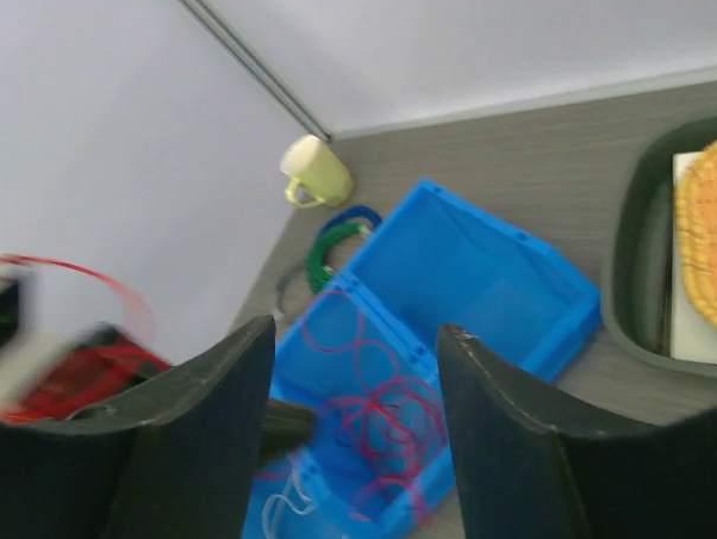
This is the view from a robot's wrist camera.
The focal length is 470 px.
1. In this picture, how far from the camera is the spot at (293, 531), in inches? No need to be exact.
21 inches
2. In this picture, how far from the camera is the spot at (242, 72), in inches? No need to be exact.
35 inches
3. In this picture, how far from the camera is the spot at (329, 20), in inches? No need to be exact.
29 inches
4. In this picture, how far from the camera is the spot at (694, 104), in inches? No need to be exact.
20 inches
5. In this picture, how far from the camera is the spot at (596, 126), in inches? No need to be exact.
23 inches
